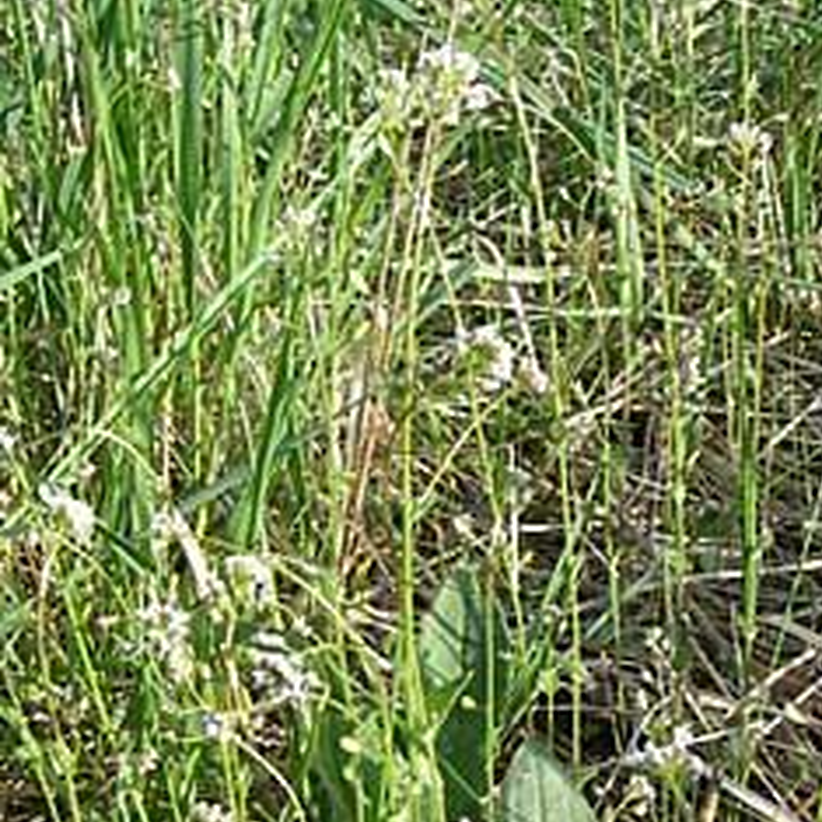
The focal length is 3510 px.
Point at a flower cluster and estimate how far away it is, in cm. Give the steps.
Pixel: (435, 89)
Opposite edges: (379, 103), (480, 78)
Span in the image = sqrt((480 - 379)^2 + (103 - 78)^2) = 104 px
Actual span: about 2.4 cm
Depth = focal length * actual span / span in the image = 3510 * 2.4 / 104 = 81.0 cm
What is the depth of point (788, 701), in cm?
96.8
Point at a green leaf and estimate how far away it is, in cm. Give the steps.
Pixel: (463, 687)
Opposite edges: (463, 568), (466, 816)
Span in the image = sqrt((466 - 463)^2 + (816 - 568)^2) = 248 px
Actual span: about 6.4 cm
Depth = focal length * actual span / span in the image = 3510 * 6.4 / 248 = 90.6 cm
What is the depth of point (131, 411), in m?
0.910
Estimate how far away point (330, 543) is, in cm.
93.5
